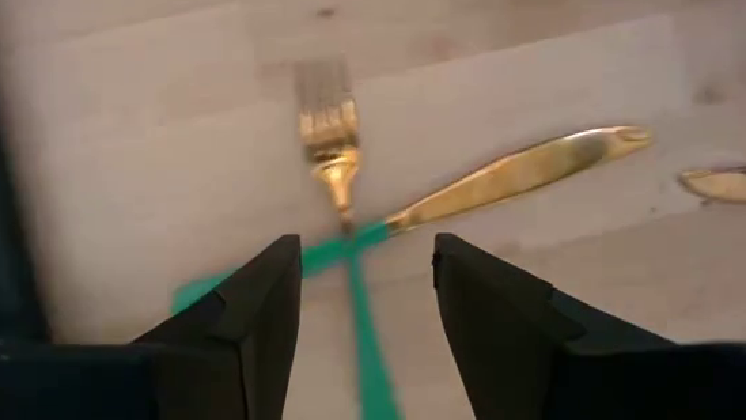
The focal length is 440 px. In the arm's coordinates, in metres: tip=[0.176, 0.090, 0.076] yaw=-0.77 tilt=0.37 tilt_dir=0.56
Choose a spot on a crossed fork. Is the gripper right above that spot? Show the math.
Crossed fork: pixel (329, 154)
Going straight down, the gripper lands at: (328, 225)
Gap right in the picture ≈ 0.001 m
Gap up in the picture ≈ 0.032 m
Picture right, in the arm's axes = (cos(yaw), sin(yaw)) = (cos(-0.77), sin(-0.77)) = (0.718, -0.696)
Picture up, in the arm's axes = (-sin(yaw), cos(yaw)) = (0.696, 0.718)
Move = gap right × picture right + gap up × picture up = 0.001 × (0.718, -0.696) + 0.032 × (0.696, 0.718) = (0.023, 0.022) m
Target = tip + move = (0.176, 0.090) + (0.023, 0.022) = (0.199, 0.112) m
Length of the move = √(0.023² + 0.022²) = 0.032 m
Lined up (within 0.02 m)? 0.032 ≥ 0.02, so no
